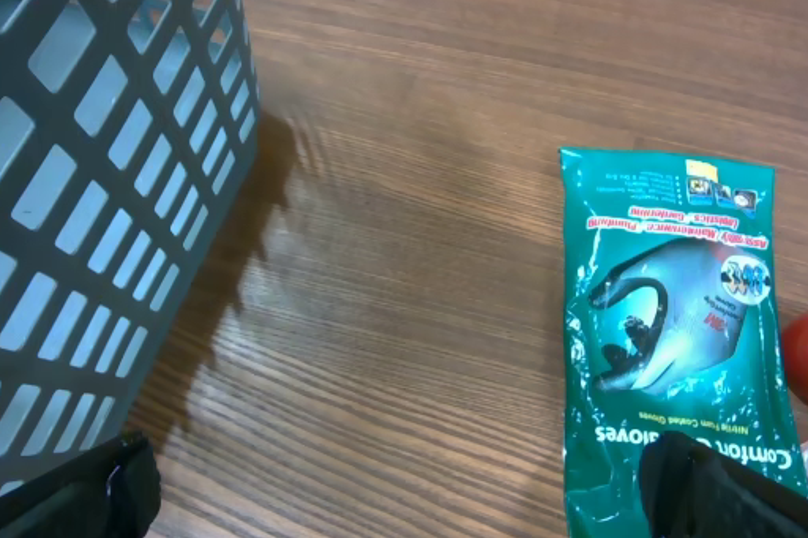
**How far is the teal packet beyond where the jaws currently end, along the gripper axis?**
approximately 19.0 centimeters

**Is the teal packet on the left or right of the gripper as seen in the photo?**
right

